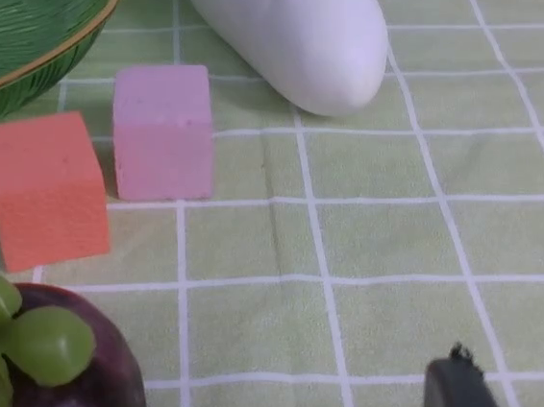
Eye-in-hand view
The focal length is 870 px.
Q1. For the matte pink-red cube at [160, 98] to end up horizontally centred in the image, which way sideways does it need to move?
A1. Right

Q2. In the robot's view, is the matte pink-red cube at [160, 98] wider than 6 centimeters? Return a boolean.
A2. False

